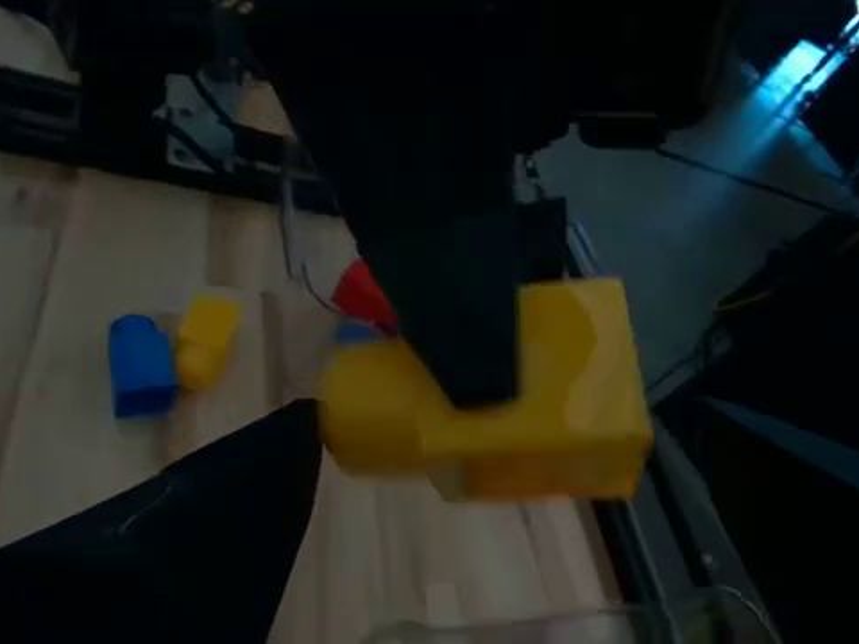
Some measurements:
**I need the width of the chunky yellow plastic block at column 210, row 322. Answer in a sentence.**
The chunky yellow plastic block at column 210, row 322 has a width of 3.2 centimeters.

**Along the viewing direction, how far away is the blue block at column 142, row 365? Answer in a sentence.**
The camera sees the blue block at column 142, row 365 at a depth of 34.0 centimeters.

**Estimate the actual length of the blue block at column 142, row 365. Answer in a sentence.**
The maximum extent of the blue block at column 142, row 365 is roughly 6.4 centimeters.

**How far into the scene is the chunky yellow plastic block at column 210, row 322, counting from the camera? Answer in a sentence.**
The chunky yellow plastic block at column 210, row 322 appears at a camera distance of 38.2 centimeters.

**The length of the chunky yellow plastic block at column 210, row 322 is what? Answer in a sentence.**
Based on the photo, the length of the chunky yellow plastic block at column 210, row 322 is estimated at 6.4 centimeters.

